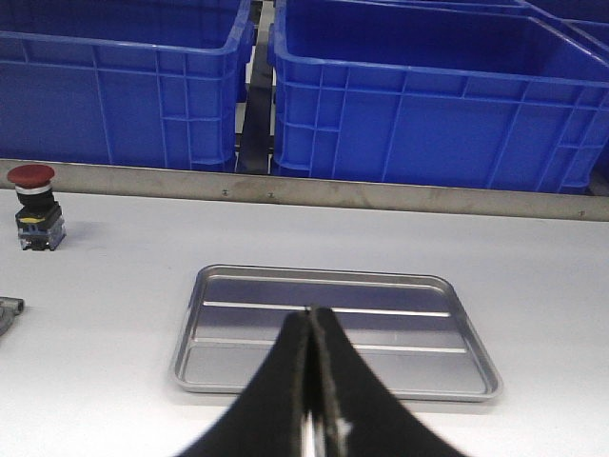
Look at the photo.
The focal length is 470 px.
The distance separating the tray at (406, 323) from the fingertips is 0.309 m.
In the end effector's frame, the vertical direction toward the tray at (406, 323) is down.
